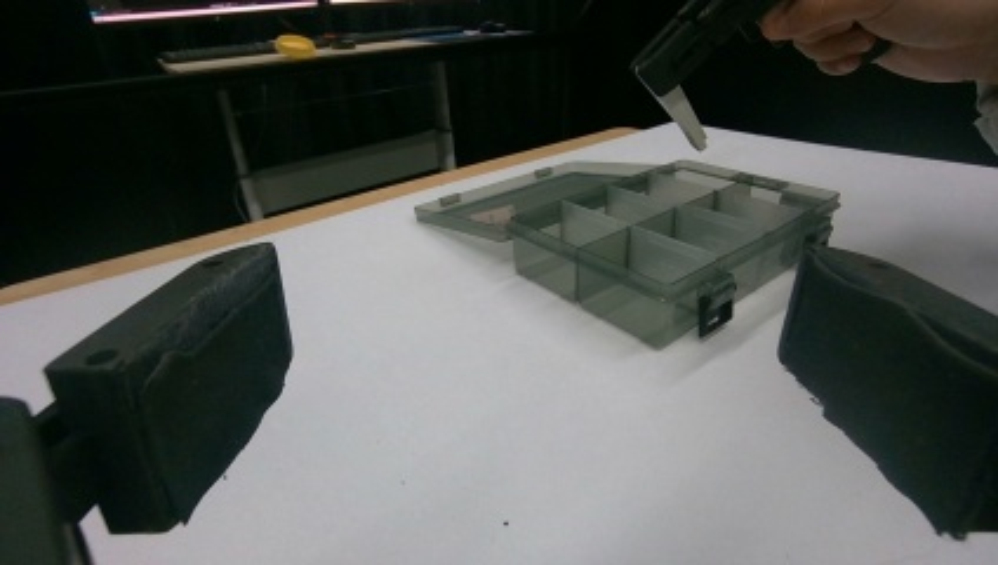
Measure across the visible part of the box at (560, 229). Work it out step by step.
Actual span: about 29.1 cm
Edges: (433, 202), (778, 276)
Span in pixels = sqrt((778 - 433)^2 + (276 - 202)^2) = 353 px
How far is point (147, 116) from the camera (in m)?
1.49
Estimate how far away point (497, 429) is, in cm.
23.2
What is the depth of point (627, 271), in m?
0.28
